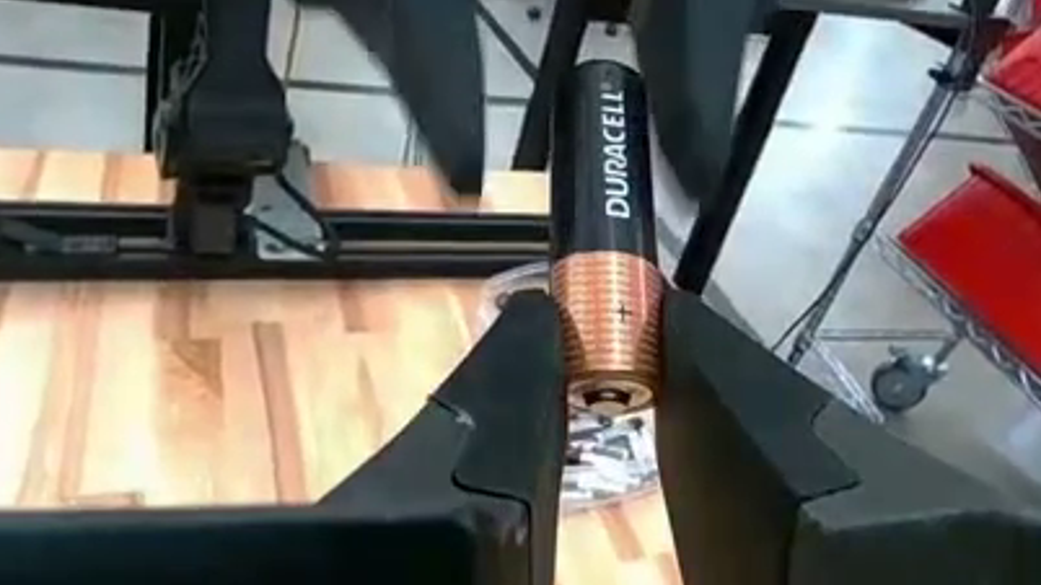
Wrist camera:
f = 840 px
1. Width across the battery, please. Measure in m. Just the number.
0.013
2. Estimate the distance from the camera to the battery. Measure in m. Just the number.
0.104
